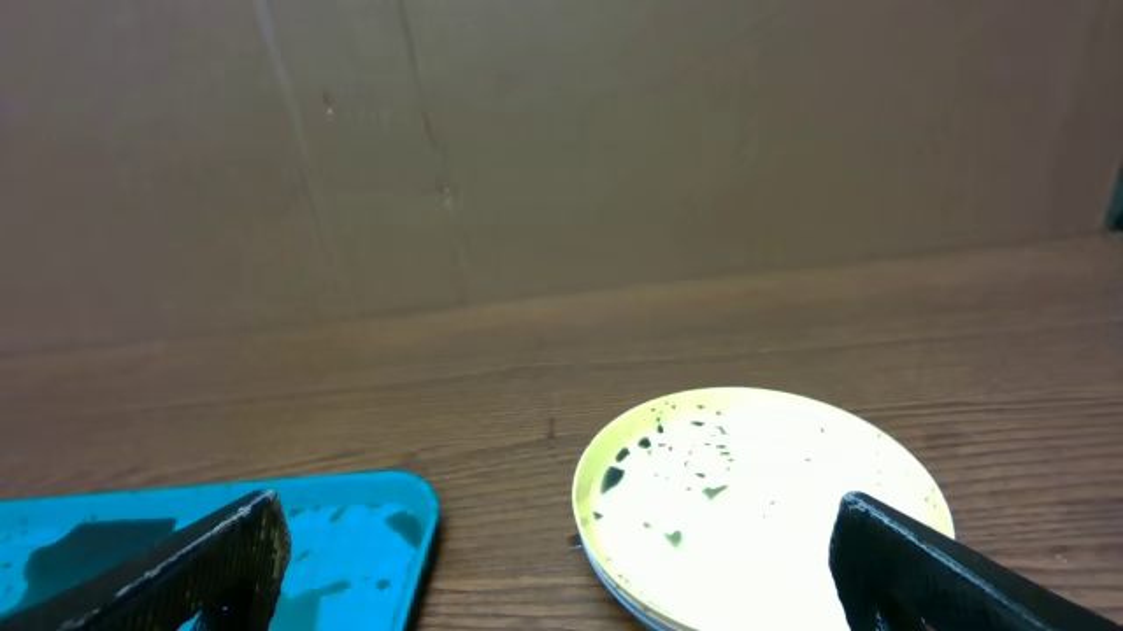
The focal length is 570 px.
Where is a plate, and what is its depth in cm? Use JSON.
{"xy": [720, 470], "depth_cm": 33.8}
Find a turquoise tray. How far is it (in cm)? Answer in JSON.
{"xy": [360, 516], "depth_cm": 36.2}
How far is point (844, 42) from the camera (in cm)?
51.0
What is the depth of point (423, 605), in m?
0.30
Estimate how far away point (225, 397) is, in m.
0.54
